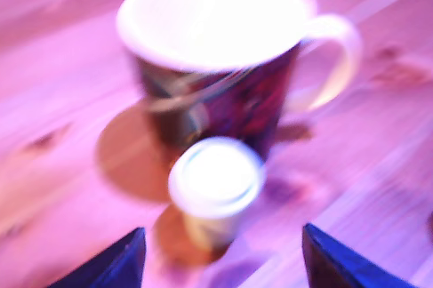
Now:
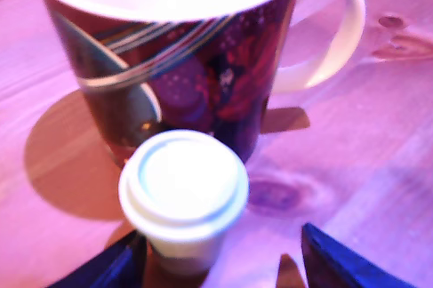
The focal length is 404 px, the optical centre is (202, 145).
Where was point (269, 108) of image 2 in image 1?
[281, 124]
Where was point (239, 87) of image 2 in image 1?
[258, 111]
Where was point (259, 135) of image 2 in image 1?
[272, 144]
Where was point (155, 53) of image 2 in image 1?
[202, 89]
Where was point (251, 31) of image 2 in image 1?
[267, 75]
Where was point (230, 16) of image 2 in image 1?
[255, 64]
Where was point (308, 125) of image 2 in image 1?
[312, 137]
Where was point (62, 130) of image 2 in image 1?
[122, 136]
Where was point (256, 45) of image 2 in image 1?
[270, 84]
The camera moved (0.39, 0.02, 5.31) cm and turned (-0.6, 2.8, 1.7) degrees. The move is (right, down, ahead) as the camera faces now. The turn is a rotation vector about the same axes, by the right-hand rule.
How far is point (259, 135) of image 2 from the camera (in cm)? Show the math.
In image 1: (272, 144)
Lens distortion: small
With the camera's turn undone = (272, 144) rotated by (0.6, -2.8, -1.7) degrees = (252, 138)
Disparity in x = 252 - 259 = -7 px, too small to triangulate
Depth by eye ≈ 17.2 cm
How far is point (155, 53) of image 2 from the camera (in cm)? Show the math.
In image 1: (202, 89)
Lens distortion: small
With the camera's turn undone = (202, 89) rotated by (0.6, -2.8, -1.7) degrees = (180, 85)
Disparity in y = 85 - 53 = 32 px
Pixels from centre = 85 - 145 = -60 px
Depth = (focal length * move down - pixels from centre * move ahead) / disparity = (404 * 0.02 - (-60) * 5.31) / 32 = (8.08 - (-318.6)) / 32 = 326.68 / 32 = 10.2 cm
